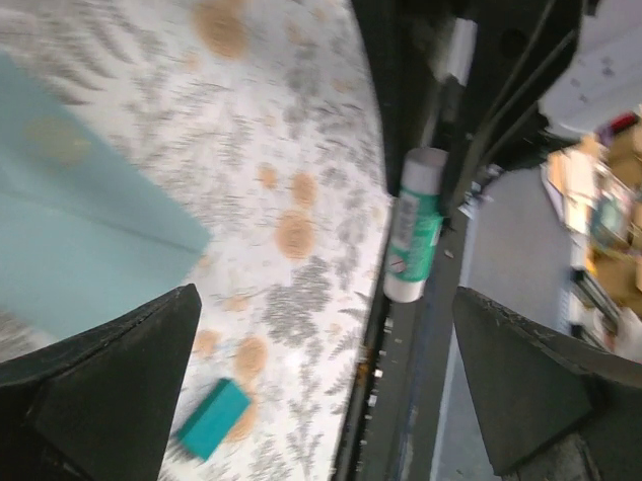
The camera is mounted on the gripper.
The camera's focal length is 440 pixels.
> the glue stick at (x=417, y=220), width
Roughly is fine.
Approx. 0.02 meters.
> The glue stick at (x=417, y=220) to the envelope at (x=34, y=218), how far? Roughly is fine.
Approx. 0.21 meters.
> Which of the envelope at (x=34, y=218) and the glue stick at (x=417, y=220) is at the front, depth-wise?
The glue stick.
